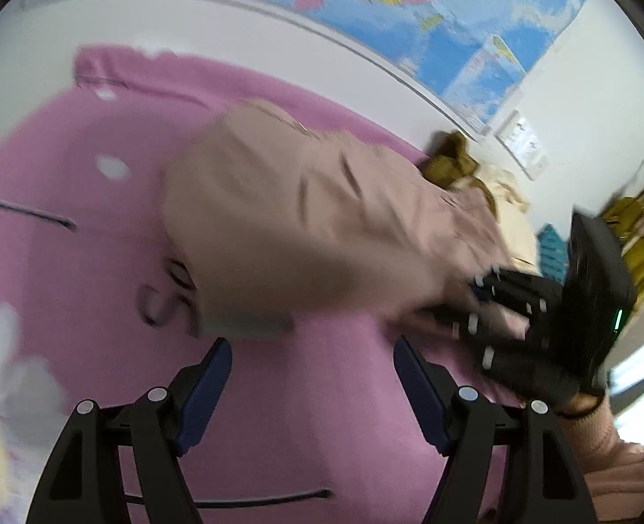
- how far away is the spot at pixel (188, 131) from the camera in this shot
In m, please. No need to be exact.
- About 0.24 m.
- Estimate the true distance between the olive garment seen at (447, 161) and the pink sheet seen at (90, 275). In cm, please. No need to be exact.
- About 52 cm.
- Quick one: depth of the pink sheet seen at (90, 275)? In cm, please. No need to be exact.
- About 10 cm.
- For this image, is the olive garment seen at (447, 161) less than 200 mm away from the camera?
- No.
